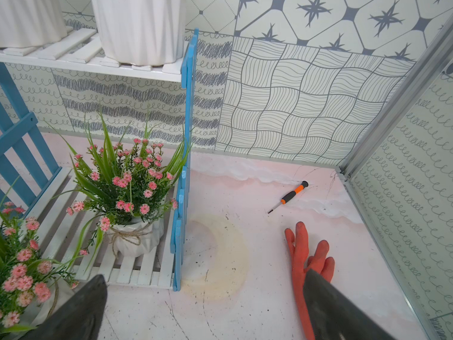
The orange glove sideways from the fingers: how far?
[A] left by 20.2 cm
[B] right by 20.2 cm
[B]
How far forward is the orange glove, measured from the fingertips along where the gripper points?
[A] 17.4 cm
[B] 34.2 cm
[A]
